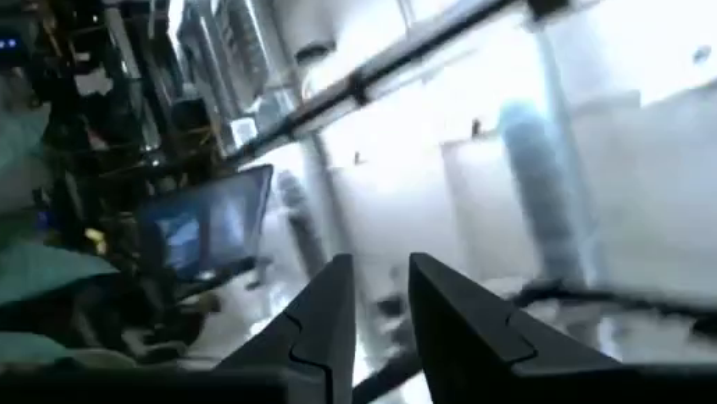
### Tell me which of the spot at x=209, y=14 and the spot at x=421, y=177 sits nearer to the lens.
spot at x=421, y=177

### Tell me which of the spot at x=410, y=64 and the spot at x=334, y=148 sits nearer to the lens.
spot at x=410, y=64

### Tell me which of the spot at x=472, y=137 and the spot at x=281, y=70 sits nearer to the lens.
spot at x=472, y=137

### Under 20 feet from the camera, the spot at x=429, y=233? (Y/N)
Y

